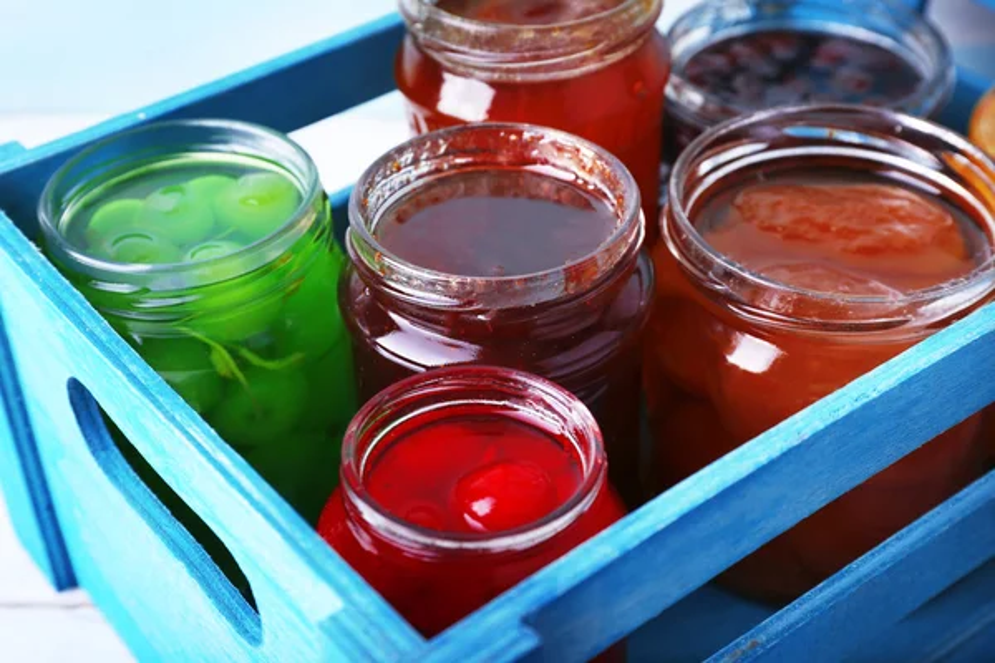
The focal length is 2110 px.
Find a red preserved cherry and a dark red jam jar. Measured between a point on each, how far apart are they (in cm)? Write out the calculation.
Red preserved cherry: pixel (504, 496), depth ≈ 48.6 cm
Dark red jam jar: pixel (503, 267), depth ≈ 53.1 cm
Gap across the image ≈ 5.4 cm
Depth gap = 53.1 - 48.6 = 4.5 cm
Total distance = sqrt(gap across the image^2 + depth gap^2) = sqrt(5.4^2 + 4.5^2) = 7.0 cm
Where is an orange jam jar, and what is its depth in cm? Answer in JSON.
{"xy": [813, 305], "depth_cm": 52.9}
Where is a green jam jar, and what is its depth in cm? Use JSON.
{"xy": [219, 284], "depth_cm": 54.4}
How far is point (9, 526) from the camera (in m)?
0.673
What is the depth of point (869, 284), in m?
0.550
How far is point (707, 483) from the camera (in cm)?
46.9
